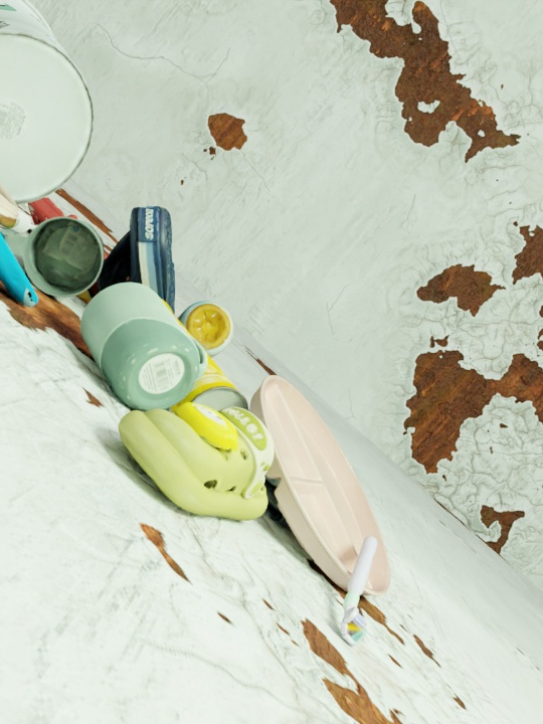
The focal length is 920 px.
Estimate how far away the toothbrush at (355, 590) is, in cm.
76.5
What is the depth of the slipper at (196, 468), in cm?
70.5
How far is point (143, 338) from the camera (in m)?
0.80
